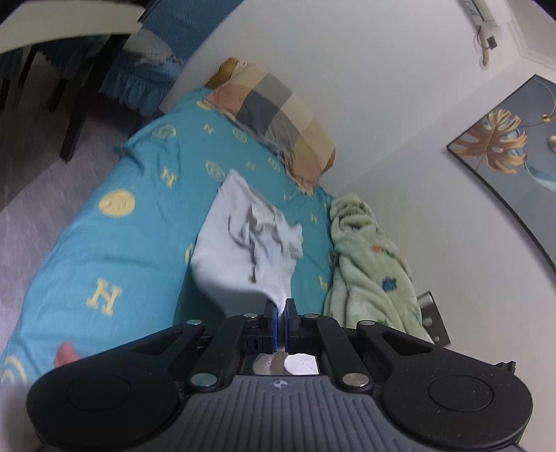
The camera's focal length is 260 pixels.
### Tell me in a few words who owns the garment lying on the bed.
Can't tell from the photo.

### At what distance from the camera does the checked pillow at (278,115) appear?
Roughly 1123 mm

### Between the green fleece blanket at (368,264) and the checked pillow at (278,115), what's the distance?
Roughly 801 mm

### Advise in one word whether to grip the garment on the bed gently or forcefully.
Gently

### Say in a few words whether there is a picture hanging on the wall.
Yes, there is.

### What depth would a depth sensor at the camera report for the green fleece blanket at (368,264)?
Roughly 803 mm

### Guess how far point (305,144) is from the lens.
Roughly 1243 mm

